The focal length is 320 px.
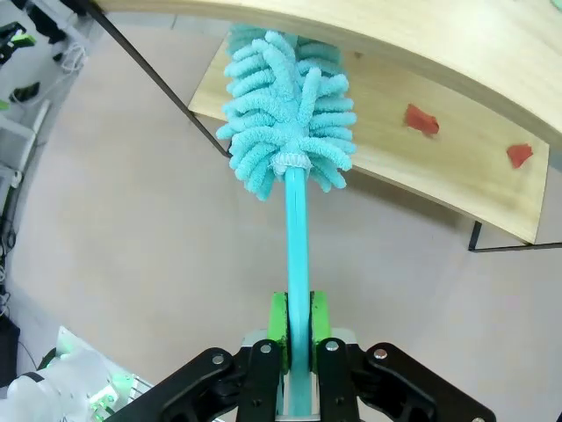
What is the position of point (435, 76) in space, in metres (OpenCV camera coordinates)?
(0.068, -0.062, 0.116)

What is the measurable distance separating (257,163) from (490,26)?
13.1 cm

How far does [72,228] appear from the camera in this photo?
493 millimetres

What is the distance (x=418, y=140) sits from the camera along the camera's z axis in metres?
0.283

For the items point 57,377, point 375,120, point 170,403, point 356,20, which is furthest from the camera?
point 57,377

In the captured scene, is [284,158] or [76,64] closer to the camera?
[284,158]

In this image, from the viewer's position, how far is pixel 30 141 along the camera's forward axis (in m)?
1.531

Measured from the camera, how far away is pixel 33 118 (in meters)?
1.590

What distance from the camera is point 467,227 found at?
16.49 inches

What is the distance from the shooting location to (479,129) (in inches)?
10.86

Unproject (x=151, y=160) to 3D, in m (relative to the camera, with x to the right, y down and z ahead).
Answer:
(-0.208, -0.094, 0.484)

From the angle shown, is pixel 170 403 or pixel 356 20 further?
pixel 356 20

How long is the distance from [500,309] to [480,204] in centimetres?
25.4

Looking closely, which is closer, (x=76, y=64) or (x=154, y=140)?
(x=154, y=140)

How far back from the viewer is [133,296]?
1.531 ft

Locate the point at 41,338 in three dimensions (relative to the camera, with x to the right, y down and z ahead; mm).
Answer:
(-1391, 706, 1385)

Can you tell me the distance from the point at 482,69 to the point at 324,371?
131 mm

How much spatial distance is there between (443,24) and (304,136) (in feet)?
0.273

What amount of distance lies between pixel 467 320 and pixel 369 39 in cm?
44.8

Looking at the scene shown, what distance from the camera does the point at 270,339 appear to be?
0.107 m

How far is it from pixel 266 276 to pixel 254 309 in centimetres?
5.2

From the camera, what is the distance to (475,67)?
0.104 metres

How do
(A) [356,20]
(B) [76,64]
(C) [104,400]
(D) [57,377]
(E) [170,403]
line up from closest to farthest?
(E) [170,403] → (A) [356,20] → (D) [57,377] → (C) [104,400] → (B) [76,64]
